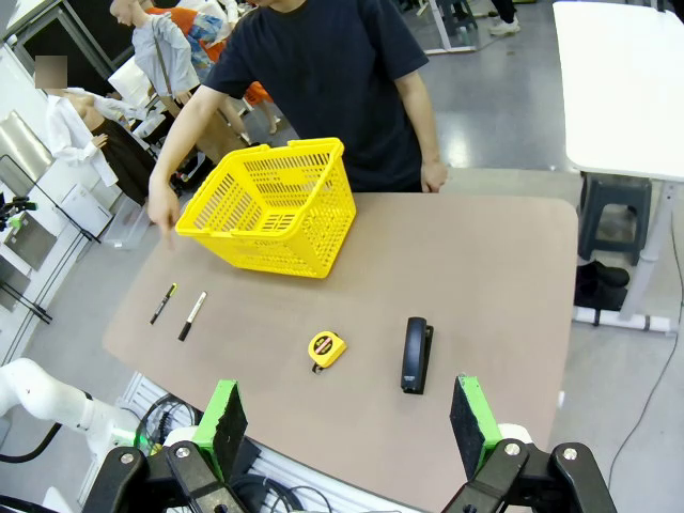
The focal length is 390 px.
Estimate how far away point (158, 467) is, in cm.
9.1
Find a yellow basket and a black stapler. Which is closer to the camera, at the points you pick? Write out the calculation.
Yellow basket: pixel (274, 211), depth ≈ 100.1 cm
Black stapler: pixel (419, 333), depth ≈ 58.7 cm
Depths: 58.7 < 100.1
Answer: black stapler
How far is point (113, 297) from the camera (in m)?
2.795
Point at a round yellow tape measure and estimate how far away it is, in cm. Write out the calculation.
Pixel: (326, 346)
Edges: (314, 359), (337, 336)
Span in the image = sqrt((337 - 314)^2 + (359 - 336)^2) = 33 px
Physical span ≈ 5.9 cm
Depth = focal length * physical span / span in the image = 390 * 5.9 / 33 = 69.7 cm
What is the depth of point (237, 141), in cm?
231.5
